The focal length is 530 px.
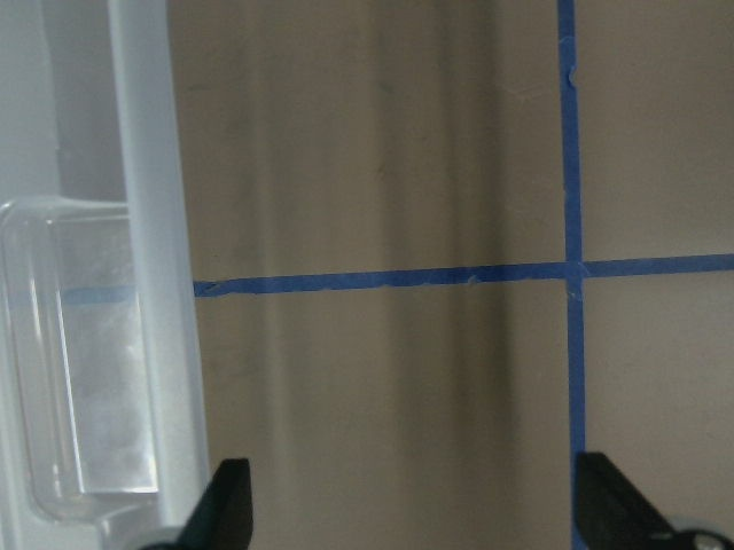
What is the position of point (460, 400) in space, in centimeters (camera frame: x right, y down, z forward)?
(5.7, 7.8, 33.2)

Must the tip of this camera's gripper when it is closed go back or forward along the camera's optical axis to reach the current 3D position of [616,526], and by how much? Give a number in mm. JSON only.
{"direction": "back", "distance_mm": 40}

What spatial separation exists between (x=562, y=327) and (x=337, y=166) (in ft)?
0.55

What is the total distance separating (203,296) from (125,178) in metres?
0.08

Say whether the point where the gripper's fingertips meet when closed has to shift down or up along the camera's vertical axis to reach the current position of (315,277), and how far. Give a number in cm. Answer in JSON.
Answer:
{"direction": "up", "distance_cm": 5.6}

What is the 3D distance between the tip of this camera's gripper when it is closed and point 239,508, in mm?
52

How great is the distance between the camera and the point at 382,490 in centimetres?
33.8

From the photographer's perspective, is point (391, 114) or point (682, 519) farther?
point (682, 519)

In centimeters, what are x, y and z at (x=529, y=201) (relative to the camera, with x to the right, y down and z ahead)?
(9.6, -4.4, 32.0)

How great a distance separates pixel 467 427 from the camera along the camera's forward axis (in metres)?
0.33

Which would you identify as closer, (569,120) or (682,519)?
(569,120)

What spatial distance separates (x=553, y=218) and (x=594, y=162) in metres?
0.04

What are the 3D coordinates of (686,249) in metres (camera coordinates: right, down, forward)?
(0.192, -0.016, 0.322)

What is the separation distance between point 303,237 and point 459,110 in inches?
4.71

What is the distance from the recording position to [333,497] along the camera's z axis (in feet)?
1.11

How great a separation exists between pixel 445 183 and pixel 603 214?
0.10 m

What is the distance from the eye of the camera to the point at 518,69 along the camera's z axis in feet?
1.02

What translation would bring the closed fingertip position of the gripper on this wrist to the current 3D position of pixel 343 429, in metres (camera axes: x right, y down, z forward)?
(-0.028, 0.039, 0.174)

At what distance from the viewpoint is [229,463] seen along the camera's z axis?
0.459 feet

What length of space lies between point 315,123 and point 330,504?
237 millimetres

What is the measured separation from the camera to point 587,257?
12.71 inches

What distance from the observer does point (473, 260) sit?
0.32 metres

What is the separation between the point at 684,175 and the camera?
317mm

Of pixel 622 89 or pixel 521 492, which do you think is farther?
pixel 521 492

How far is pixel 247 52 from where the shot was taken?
31.3 centimetres
